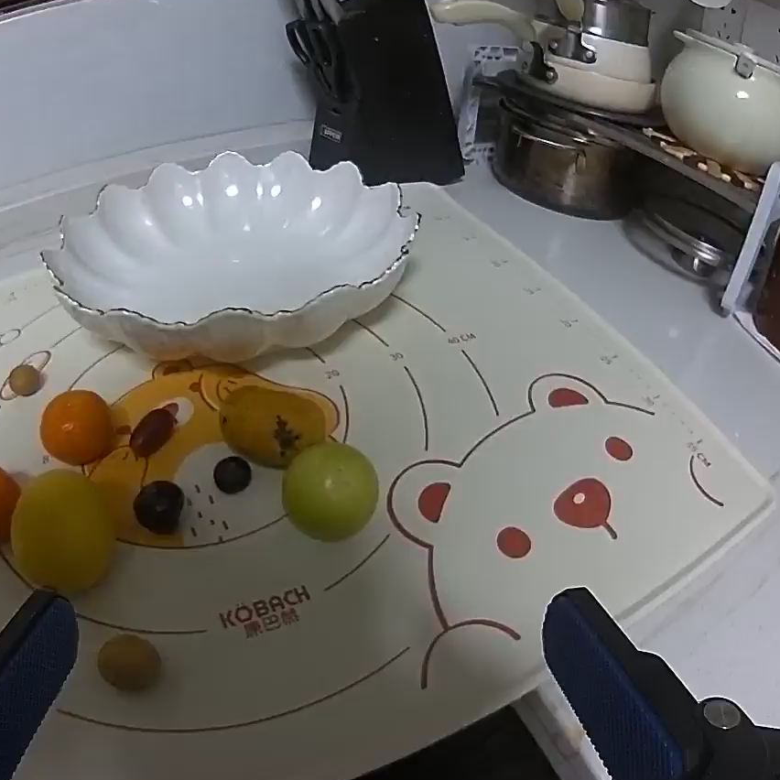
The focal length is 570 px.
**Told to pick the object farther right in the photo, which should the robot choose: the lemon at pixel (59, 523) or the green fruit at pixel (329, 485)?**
the green fruit

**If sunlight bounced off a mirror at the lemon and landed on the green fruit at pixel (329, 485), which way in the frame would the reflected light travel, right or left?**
right

